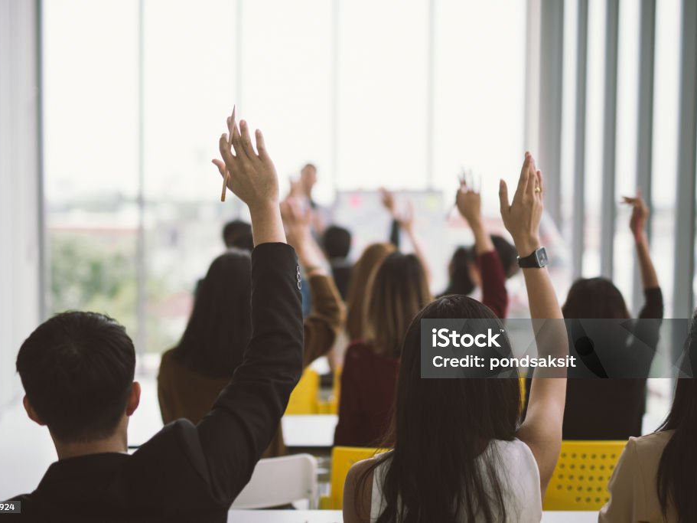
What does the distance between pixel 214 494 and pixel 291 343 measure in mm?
252

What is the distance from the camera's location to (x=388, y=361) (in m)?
2.70

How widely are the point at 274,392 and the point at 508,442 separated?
1.66ft

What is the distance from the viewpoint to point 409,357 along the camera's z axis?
4.49 feet

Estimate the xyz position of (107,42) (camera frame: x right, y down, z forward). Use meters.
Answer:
(-2.38, -2.16, 7.42)

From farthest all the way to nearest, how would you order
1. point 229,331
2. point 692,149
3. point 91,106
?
1. point 91,106
2. point 692,149
3. point 229,331

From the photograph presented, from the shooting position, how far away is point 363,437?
8.84 ft

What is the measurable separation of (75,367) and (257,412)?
276mm

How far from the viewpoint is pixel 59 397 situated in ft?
3.63

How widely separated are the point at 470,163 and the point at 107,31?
151 inches

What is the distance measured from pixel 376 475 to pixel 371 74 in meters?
6.62

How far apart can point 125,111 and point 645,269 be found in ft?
19.0

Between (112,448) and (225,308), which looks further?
(225,308)

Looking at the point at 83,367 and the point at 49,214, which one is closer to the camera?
the point at 83,367

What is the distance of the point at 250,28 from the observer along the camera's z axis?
7.54 metres

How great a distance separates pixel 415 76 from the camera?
768cm

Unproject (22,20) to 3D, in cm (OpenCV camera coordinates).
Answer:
(-291, -215, 671)

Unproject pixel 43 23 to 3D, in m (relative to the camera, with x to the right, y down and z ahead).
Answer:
(-2.95, -2.30, 7.27)

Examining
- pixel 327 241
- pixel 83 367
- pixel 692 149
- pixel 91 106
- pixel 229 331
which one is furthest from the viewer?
pixel 91 106

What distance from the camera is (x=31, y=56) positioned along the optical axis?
7.05 meters

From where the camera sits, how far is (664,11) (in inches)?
195

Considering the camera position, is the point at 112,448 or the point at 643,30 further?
the point at 643,30

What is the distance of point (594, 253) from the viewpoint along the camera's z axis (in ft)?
21.8
